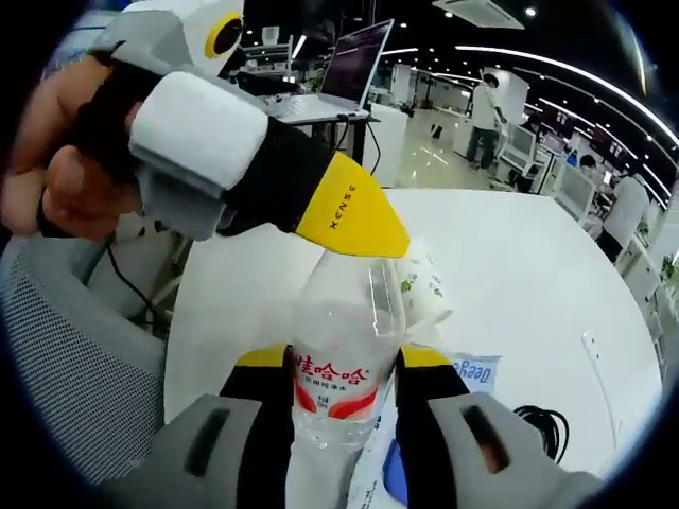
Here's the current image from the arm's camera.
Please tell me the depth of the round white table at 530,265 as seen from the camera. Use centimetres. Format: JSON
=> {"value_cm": 30.8}
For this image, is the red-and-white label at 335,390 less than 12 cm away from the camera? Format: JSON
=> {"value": true}
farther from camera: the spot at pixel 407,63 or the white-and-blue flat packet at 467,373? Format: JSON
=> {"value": "spot at pixel 407,63"}
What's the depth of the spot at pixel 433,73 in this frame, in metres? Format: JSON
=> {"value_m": 4.029}
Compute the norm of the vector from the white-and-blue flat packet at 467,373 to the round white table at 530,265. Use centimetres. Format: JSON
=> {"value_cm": 28.7}
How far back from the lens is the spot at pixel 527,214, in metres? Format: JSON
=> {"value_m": 0.458}
